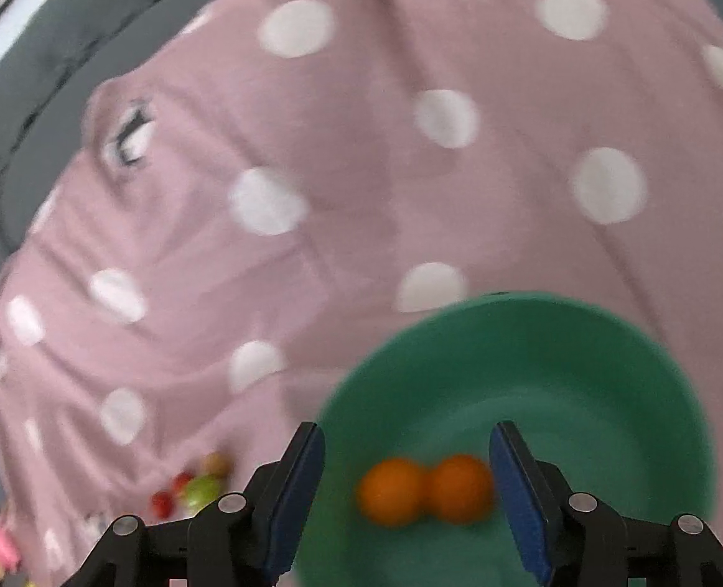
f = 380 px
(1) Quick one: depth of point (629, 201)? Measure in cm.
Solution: ~25.5 cm
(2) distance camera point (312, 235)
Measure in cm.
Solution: ~36.9 cm
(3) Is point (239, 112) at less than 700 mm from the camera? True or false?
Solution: true
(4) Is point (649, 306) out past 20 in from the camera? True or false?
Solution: false
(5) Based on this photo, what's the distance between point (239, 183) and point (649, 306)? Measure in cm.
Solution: ~36.9 cm
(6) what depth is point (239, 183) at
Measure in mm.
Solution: ~337 mm
